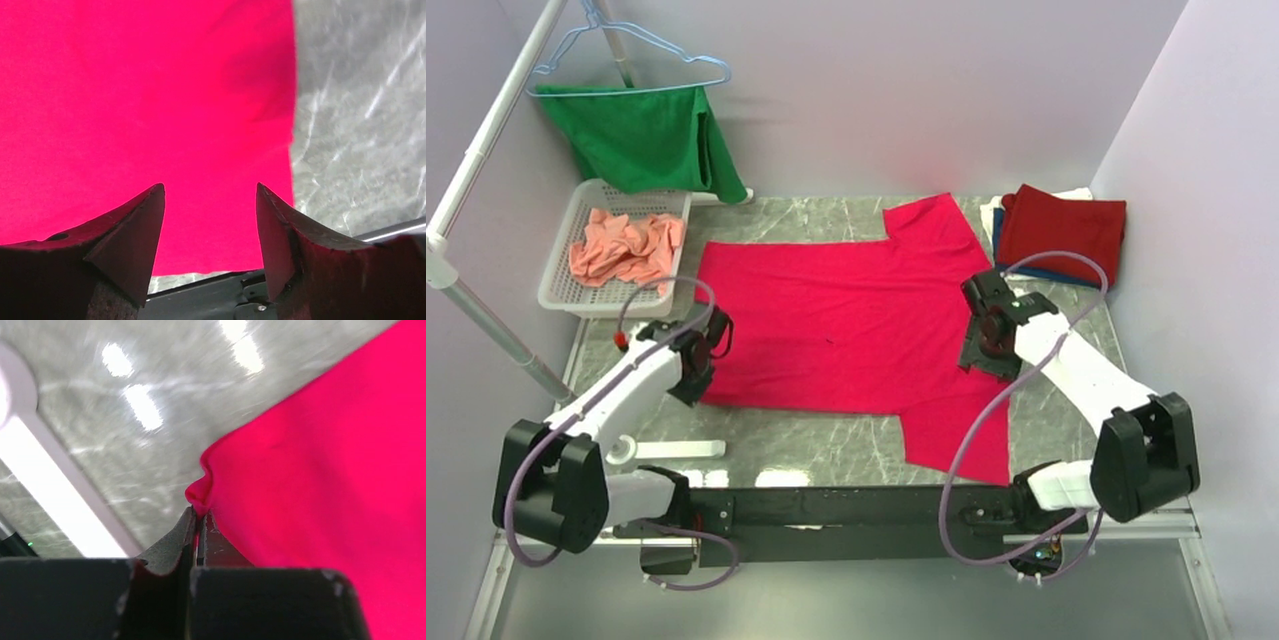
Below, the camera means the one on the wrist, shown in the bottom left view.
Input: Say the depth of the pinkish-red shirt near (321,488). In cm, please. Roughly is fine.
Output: roughly 20 centimeters
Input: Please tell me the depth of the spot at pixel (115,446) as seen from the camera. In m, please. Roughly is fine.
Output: roughly 0.19 meters
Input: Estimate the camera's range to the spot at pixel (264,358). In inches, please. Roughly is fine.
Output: roughly 7 inches
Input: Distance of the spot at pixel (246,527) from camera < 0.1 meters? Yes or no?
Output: no
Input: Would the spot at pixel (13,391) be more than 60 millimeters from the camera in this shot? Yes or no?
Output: yes
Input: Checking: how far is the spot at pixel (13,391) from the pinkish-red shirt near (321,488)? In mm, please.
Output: roughly 210 millimeters
